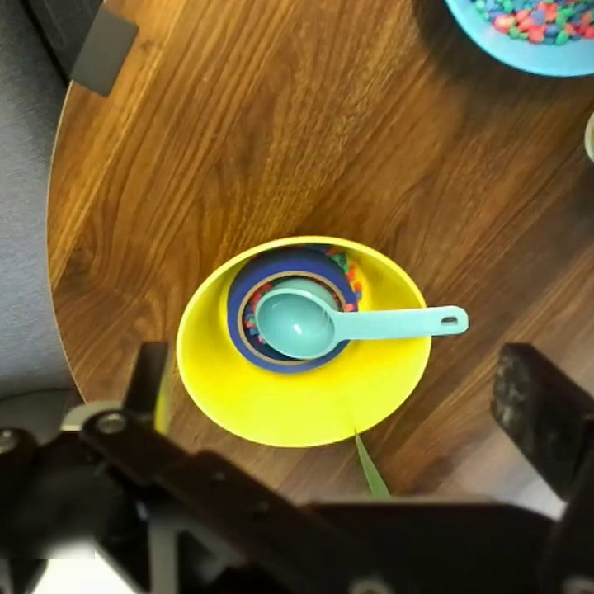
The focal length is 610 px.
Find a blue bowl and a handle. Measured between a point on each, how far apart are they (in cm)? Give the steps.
Blue bowl: pixel (588, 56), depth ≈ 33.8 cm
Handle: pixel (441, 320), depth ≈ 40.3 cm
Offset in the image plane ≈ 16.1 cm
Depth offset = 40.3 − 33.8 = 6.5 cm
Straight-line distance = √(offset in the image plane² + depth offset²) = √(16.1² + 6.5²) = 17.4 cm
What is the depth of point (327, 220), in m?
0.447
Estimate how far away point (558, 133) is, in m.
0.414
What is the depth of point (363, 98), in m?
0.403
